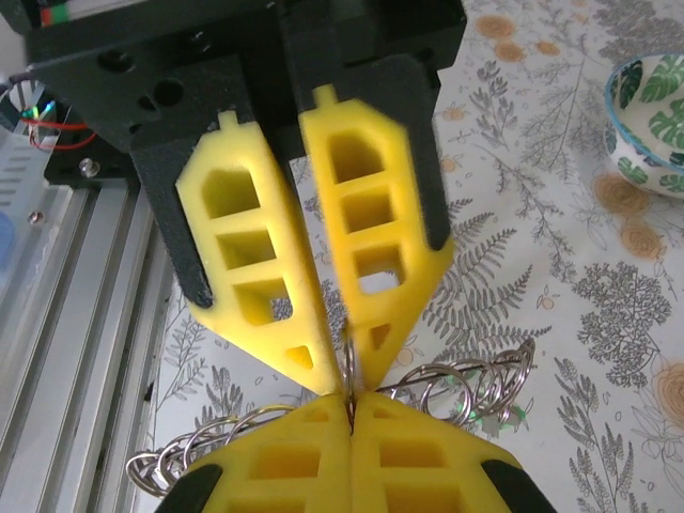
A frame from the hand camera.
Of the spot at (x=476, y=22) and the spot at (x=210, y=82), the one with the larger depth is the spot at (x=476, y=22).
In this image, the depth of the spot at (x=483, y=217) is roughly 29.7 cm.
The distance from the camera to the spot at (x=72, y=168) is 30.7 cm.
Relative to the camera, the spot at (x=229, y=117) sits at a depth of 8.4 cm.
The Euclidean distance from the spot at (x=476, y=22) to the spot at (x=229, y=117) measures 41.8 cm.
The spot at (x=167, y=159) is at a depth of 8.6 cm.
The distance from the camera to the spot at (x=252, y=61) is 8.9 cm.
